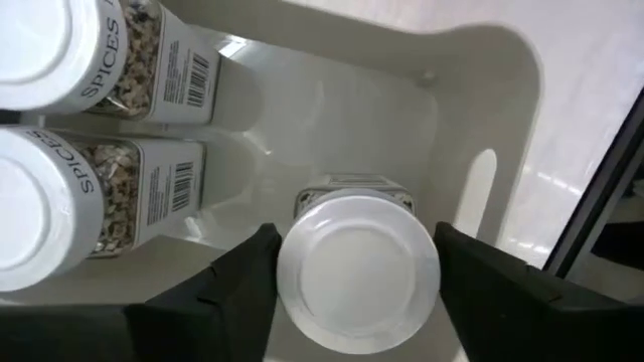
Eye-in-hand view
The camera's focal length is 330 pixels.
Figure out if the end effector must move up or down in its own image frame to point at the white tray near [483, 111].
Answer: up
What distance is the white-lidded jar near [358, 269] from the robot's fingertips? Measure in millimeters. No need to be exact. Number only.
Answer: 24
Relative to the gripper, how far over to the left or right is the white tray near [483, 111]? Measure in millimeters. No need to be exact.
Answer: 60 right
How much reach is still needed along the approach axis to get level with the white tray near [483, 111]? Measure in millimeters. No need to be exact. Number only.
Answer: 50
